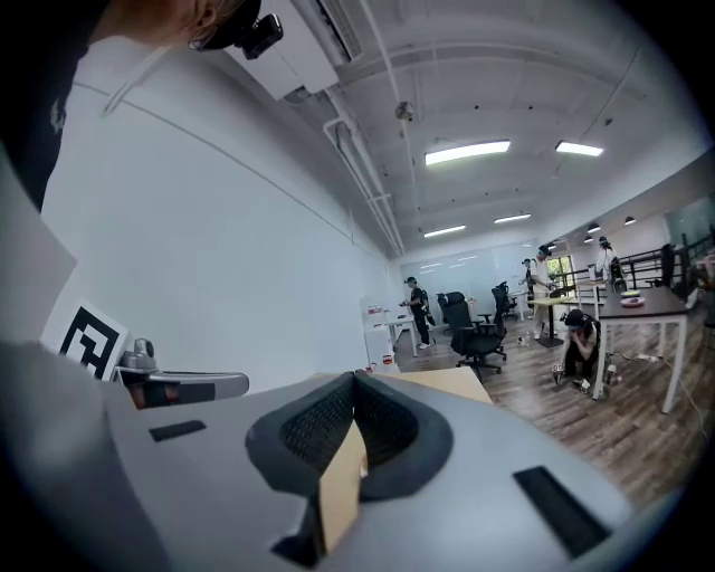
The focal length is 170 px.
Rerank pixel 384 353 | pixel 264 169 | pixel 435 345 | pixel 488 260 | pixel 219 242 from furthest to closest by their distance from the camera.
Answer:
1. pixel 488 260
2. pixel 435 345
3. pixel 384 353
4. pixel 264 169
5. pixel 219 242

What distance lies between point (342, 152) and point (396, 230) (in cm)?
224.7

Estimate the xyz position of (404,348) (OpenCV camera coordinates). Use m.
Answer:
(1.069, 1.358, 3.622)

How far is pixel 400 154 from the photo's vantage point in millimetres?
2301

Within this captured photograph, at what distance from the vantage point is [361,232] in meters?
2.81

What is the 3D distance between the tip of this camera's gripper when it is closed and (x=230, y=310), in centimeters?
77.2

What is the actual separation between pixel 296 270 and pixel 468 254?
483.7 cm

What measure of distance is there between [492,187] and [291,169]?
15.064 feet

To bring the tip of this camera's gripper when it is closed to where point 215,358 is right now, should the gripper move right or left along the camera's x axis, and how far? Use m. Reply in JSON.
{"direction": "left", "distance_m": 0.564}

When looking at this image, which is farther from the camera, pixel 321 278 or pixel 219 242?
pixel 321 278

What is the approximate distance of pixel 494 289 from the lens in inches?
146.53

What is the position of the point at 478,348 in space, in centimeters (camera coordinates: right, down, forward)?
(139.4, 69.0, 163.7)

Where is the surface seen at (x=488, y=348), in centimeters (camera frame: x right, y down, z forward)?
(150.6, 68.9, 159.0)

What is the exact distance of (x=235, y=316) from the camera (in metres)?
0.65

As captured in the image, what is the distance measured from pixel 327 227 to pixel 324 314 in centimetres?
91.3

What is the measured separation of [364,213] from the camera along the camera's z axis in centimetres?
330.6

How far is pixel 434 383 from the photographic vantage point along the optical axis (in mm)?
709

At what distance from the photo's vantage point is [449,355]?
269.5 centimetres

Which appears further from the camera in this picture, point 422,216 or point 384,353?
point 422,216

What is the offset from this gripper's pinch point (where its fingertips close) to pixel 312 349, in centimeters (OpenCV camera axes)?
(-31.3, 37.5, 101.6)

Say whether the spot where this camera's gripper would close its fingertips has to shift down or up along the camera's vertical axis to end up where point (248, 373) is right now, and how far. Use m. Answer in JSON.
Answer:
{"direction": "down", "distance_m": 0.342}

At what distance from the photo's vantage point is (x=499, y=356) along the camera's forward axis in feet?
6.72

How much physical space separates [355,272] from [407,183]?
2.42 meters

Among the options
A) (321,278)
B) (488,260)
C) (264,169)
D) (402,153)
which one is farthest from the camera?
(488,260)

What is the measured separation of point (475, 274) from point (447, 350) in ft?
8.27

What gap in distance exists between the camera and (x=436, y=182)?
3.08m

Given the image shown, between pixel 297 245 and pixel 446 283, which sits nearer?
pixel 297 245
